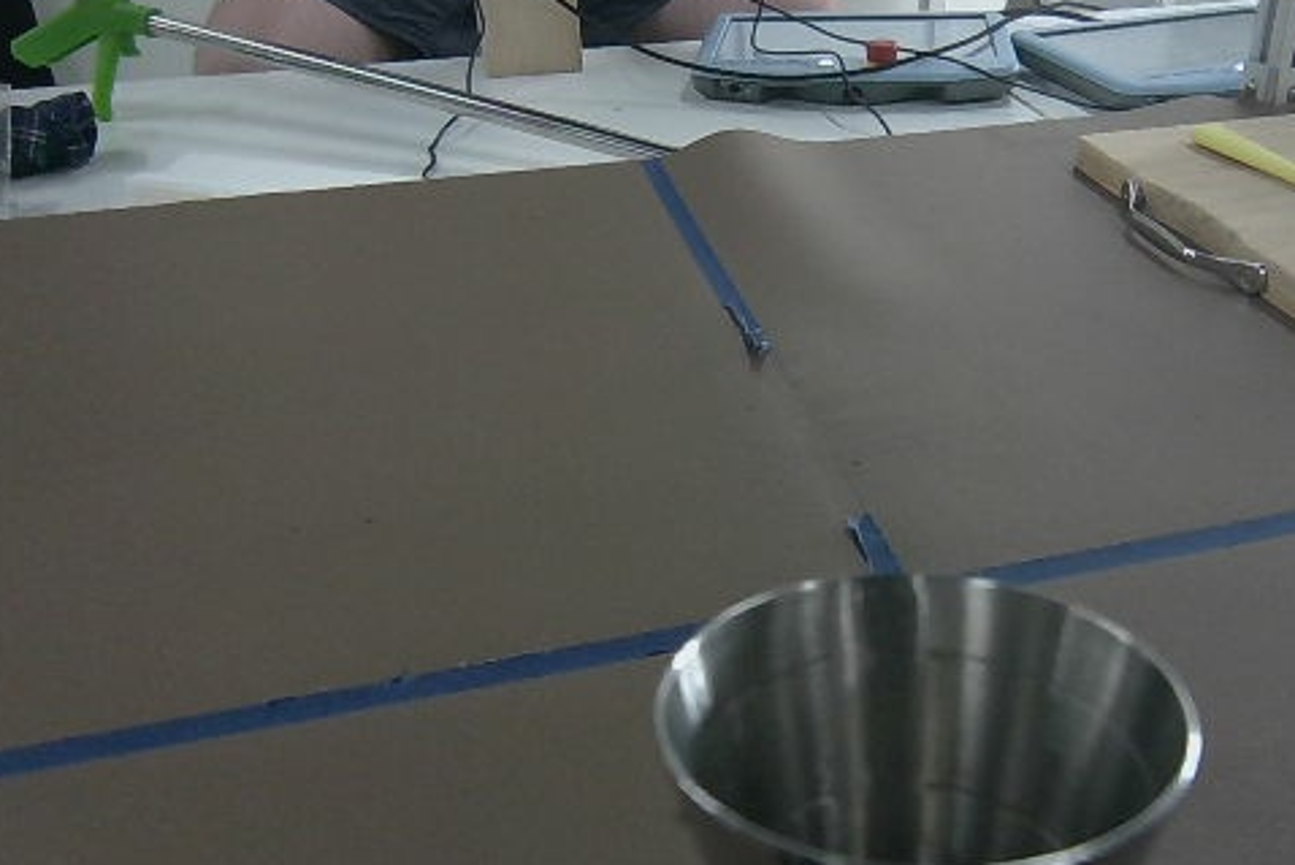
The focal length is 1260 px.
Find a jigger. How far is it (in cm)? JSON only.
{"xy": [927, 768], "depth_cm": 18.2}
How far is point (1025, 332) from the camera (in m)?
0.496
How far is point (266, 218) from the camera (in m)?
0.601
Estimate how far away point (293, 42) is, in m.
1.305
